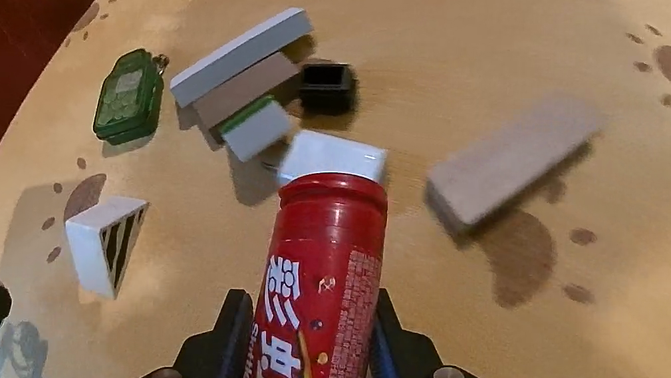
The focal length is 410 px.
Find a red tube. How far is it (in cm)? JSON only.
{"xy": [306, 361], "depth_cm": 9.0}
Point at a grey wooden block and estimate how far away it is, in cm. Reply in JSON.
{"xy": [288, 24], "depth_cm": 22.0}
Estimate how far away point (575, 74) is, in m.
0.189
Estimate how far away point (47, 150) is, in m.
0.264
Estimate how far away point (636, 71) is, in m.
0.180
